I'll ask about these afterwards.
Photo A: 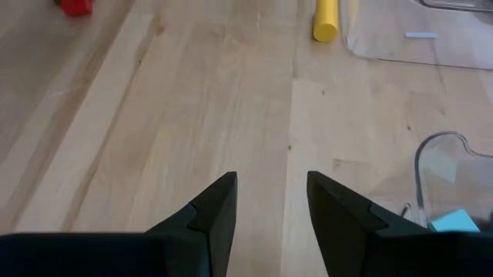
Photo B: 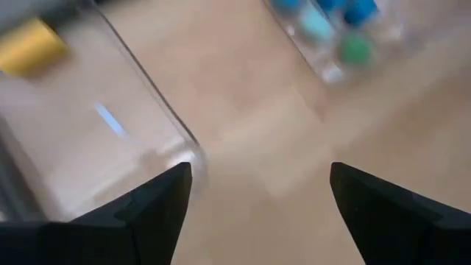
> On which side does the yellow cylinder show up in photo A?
right
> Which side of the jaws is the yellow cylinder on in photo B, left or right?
left
